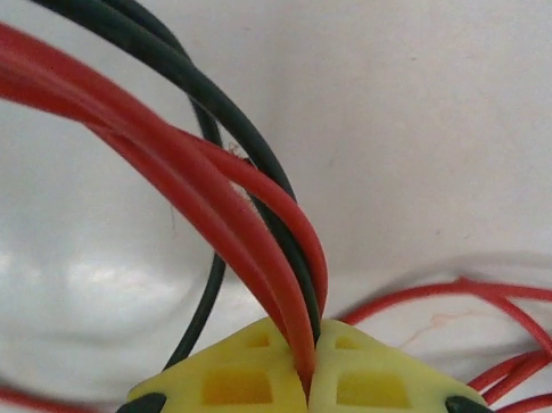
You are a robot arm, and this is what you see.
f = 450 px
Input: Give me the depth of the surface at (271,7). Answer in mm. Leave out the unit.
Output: 88
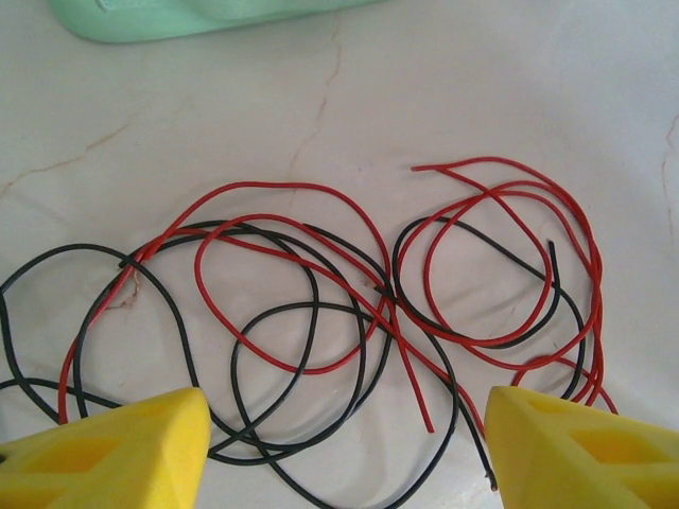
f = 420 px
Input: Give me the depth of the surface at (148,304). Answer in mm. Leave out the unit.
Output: 226
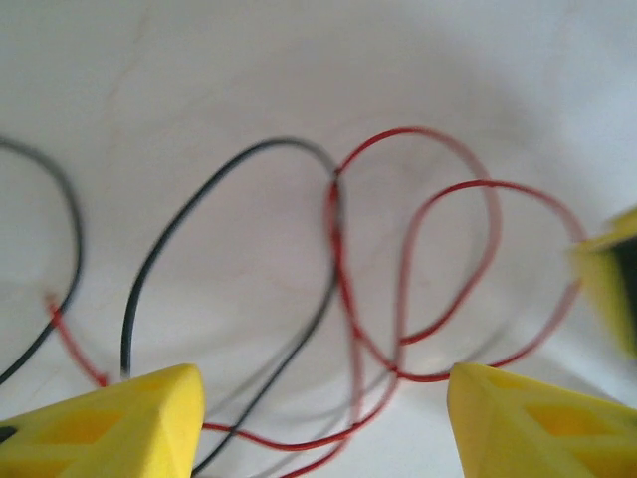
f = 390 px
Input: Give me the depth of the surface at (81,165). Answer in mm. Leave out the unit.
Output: 196
